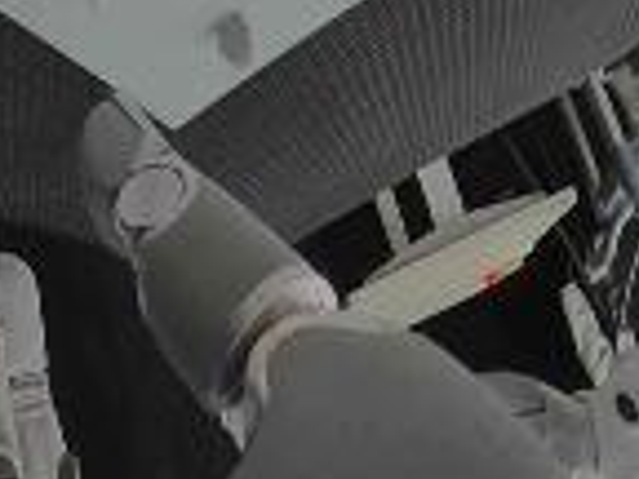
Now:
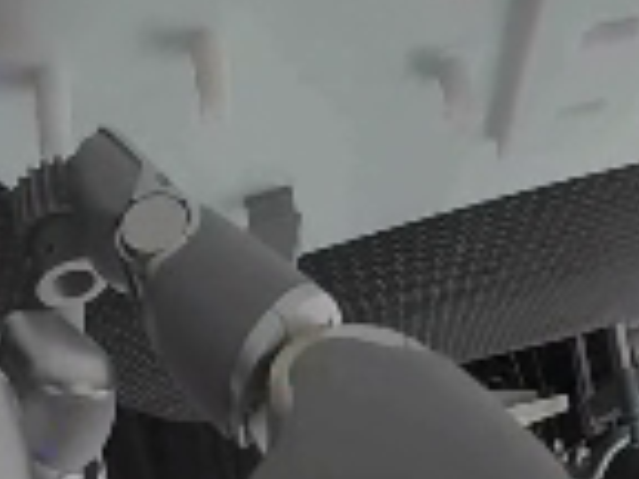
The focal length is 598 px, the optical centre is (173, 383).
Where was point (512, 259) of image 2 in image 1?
[434, 34]
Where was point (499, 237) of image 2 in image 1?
[413, 16]
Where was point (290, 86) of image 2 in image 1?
out of view
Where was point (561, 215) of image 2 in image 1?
out of view
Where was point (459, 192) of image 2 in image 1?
out of view
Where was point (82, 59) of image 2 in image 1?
out of view
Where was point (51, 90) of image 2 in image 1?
out of view
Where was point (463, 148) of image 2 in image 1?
out of view
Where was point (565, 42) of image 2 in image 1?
out of view
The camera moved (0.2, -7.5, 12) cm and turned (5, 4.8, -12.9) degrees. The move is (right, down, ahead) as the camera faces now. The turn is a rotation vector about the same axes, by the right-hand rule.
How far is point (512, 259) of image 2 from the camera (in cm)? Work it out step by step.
Same point in image 1: (434, 34)
Lens distortion: too large to triangulate
Depth by eye ~ 33.3 cm
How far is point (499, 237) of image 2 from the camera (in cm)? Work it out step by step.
Same point in image 1: (413, 16)
Lens distortion: too large to triangulate
Depth by eye ~ 30.0 cm
